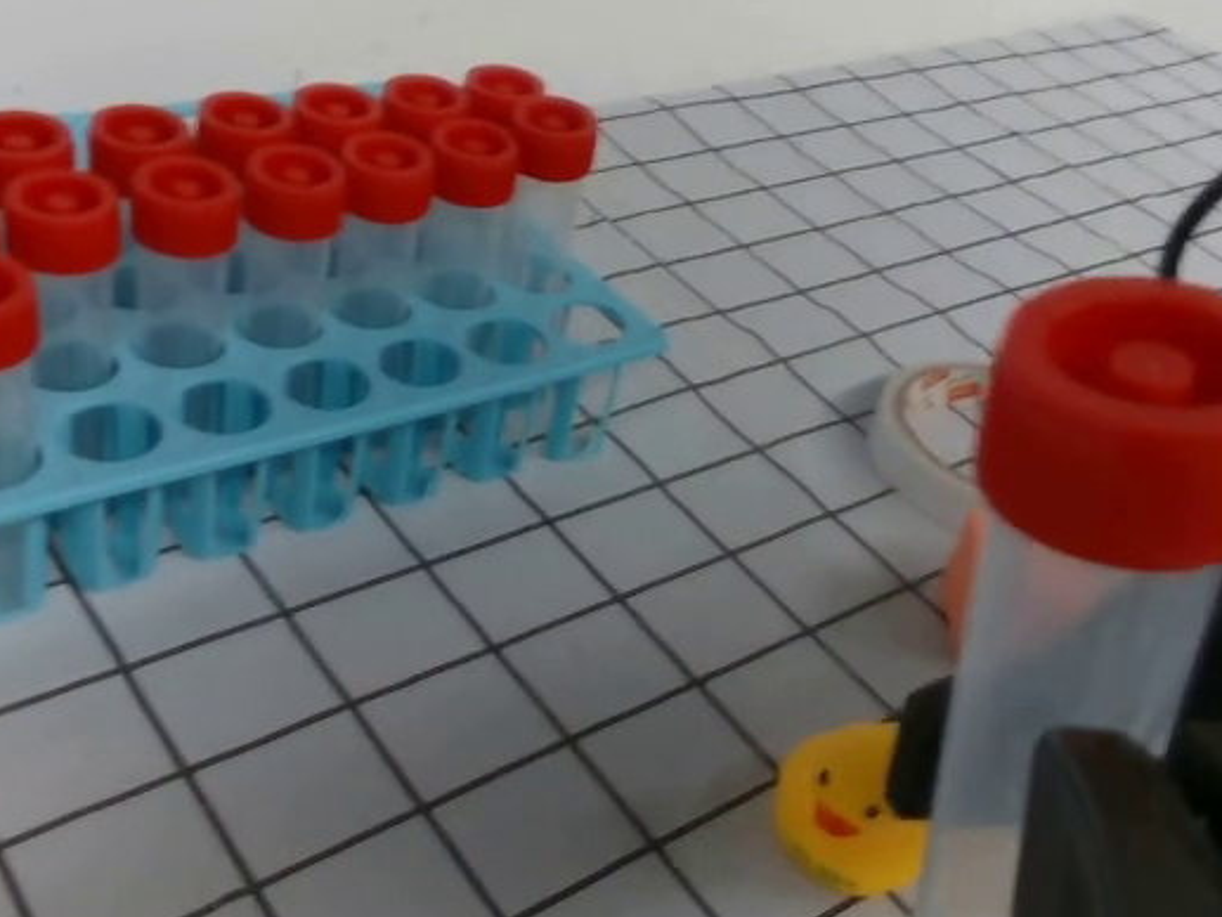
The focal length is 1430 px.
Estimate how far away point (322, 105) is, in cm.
45.5
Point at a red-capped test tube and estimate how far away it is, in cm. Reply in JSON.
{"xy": [1083, 596], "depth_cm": 13.4}
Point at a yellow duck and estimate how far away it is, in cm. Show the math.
Location: (847, 814)
Opposite edges: (824, 734), (871, 897)
Size in the image = sqrt((871 - 824)^2 + (897 - 734)^2) = 170 px
Physical size: about 4.5 cm
Distance from the camera = focal length * physical size / size in the image = 1430 * 4.5 / 170 = 37.9 cm
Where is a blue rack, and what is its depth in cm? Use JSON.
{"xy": [317, 488], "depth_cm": 46.1}
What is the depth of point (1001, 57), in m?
0.95
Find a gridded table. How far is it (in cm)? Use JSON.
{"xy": [554, 667], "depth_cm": 44.5}
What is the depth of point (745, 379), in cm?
58.9
